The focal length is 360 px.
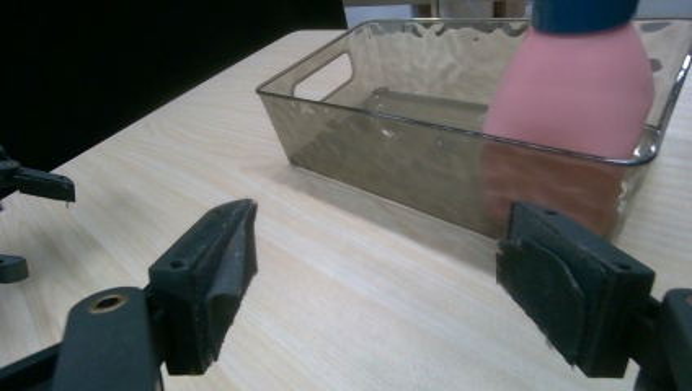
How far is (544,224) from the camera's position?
0.08 metres

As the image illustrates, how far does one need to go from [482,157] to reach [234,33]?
49.57 inches

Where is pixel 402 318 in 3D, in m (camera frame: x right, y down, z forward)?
(0.031, 0.068, 0.196)

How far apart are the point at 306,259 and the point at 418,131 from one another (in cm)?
11.5

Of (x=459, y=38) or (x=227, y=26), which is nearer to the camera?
(x=459, y=38)

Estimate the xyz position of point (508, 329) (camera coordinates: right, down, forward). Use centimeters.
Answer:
(8.2, 6.8, 17.8)

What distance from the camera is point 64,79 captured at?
2.642 ft

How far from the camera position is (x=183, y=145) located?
42.6 cm

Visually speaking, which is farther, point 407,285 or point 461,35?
point 461,35

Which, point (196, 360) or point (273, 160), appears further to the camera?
point (273, 160)

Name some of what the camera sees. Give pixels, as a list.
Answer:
- clear brownish bin (384, 158)

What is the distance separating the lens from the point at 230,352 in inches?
8.12

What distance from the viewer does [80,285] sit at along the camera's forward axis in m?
0.28

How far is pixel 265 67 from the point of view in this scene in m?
0.56

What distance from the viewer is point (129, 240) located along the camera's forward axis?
31.2cm

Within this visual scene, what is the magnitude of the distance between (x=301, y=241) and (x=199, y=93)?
0.40 m

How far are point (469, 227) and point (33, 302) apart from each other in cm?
34.1

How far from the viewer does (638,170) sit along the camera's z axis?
13.9 cm
